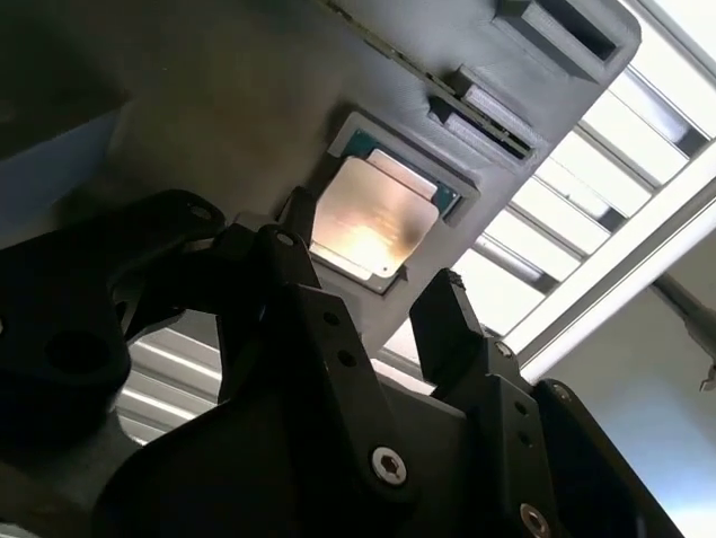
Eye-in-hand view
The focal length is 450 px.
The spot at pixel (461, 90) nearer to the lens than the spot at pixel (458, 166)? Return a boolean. true
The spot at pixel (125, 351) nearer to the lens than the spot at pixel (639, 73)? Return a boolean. true
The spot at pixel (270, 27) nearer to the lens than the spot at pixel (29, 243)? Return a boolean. false
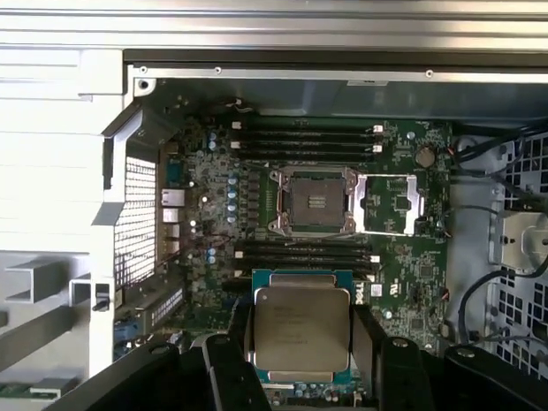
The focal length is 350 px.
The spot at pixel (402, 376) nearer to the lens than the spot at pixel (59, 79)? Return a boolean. true
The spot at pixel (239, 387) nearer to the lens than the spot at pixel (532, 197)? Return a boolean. true
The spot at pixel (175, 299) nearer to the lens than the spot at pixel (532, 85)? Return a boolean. false
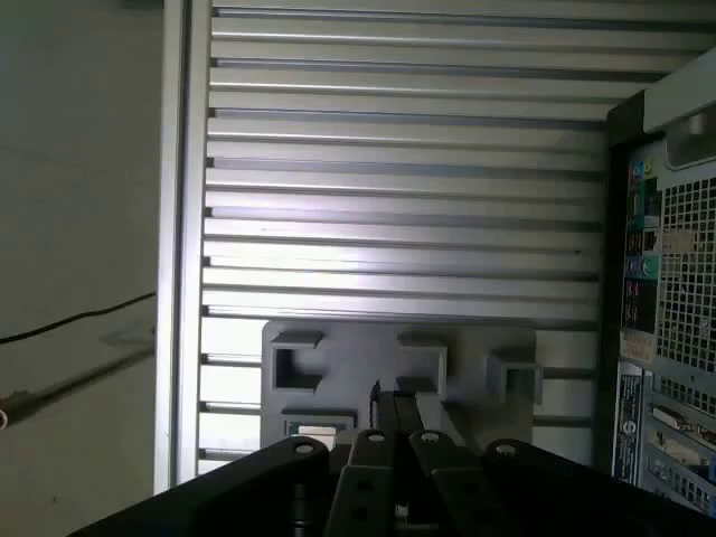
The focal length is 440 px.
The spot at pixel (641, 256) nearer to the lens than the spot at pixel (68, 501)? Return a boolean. true
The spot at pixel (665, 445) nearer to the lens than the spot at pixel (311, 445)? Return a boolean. false
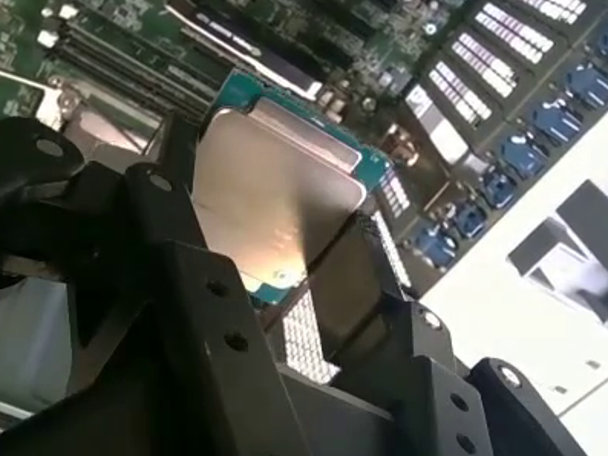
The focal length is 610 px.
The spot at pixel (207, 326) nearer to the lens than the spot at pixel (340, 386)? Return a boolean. true
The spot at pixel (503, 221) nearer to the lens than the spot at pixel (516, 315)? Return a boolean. true
